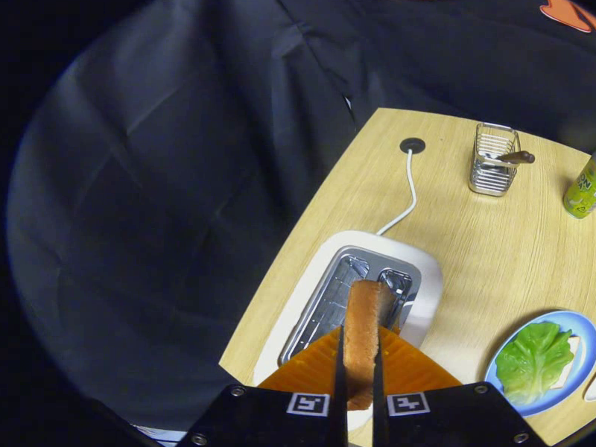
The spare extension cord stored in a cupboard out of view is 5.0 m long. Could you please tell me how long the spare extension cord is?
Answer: The spare extension cord is 5.0 m long.
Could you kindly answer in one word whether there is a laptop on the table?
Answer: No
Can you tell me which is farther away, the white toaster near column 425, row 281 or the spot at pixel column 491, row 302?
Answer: the spot at pixel column 491, row 302
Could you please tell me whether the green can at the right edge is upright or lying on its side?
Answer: The green can is standing upright.
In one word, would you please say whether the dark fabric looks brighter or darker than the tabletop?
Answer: Darker
